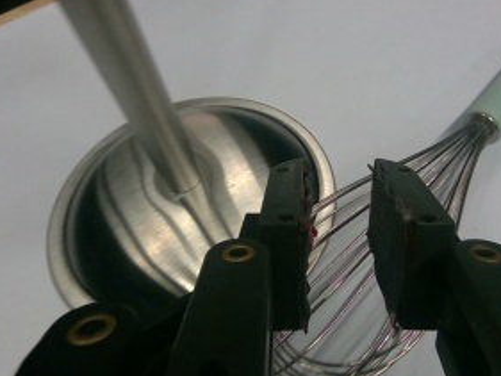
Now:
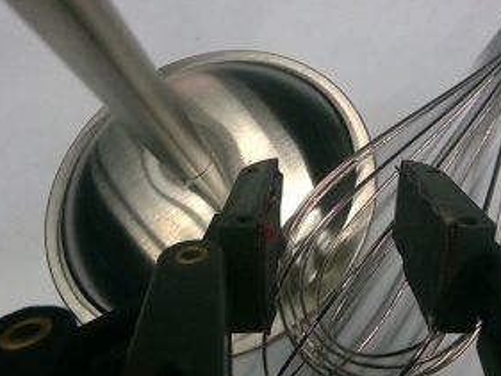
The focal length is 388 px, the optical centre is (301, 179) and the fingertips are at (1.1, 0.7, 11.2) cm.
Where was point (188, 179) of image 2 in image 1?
[179, 192]
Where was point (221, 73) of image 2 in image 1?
[222, 114]
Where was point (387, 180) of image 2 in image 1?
[342, 224]
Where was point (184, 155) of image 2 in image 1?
[179, 171]
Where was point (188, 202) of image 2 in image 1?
[173, 213]
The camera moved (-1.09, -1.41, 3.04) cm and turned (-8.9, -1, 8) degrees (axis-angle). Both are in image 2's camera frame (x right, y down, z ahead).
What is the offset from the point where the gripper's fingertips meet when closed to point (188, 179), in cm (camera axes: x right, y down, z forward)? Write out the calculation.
In image 1: (179, 192)
Lens distortion: small
Without the rotation = (179, 192) rotated by (8.9, 1, -8) degrees = (185, 148)
Disparity in y = 148 − 179 = -31 px
Pixels from centre = 148 − 179 = -31 px
Depth = (focal length × move down − pixels from centre × move ahead) ÷ disparity = (388 × (-1.41) − (-31) × 3.04) ÷ (-31) = (-547.08 − (-94.24)) ÷ (-31) = -452.84 ÷ (-31) = 14.6 cm
Right of the camera = (x − centre x) × depth ÷ focal length = (188 − 301) × 14.6 ÷ 388 = -4.3 cm
Down from the camera = (y − centre y) × depth ÷ focal length = (179 − 179) × 14.6 ÷ 388 = 0.0 cm
Offset = (right, down, depth) − fingertips = (-4.3, 0.0, 14.6) − (1.1, 0.7, 11.2) = (-5.4, -0.7, 3.4) cm
Between the fingers? no
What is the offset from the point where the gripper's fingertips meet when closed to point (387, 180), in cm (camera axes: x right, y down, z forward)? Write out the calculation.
In image 1: (342, 224)
Lens distortion: small
Without the rotation = (342, 224) rotated by (8.9, 1, -8) degrees = (350, 157)
Disparity in x = 350 − 387 = -37 px
Pixels from centre = 350 − 301 = 49 px
Depth = (focal length × move right − pixels from centre × move ahead) ÷ disparity = (388 × (-1.09) − 49 × 3.04) ÷ (-37) = (-422.92 − 148.96) ÷ (-37) = -571.88 ÷ (-37) = 15.5 cm
Right of the camera = (x − centre x) × depth ÷ focal length = (387 − 301) × 15.5 ÷ 388 = 3.4 cm
Down from the camera = (y − centre y) × depth ÷ focal length = (180 − 179) × 15.5 ÷ 388 = 0.0 cm
Offset = (right, down, depth) − fingertips = (3.4, 0.0, 15.5) − (1.1, 0.7, 11.2) = (2.3, -0.7, 4.3) cm
Between the fingers? no
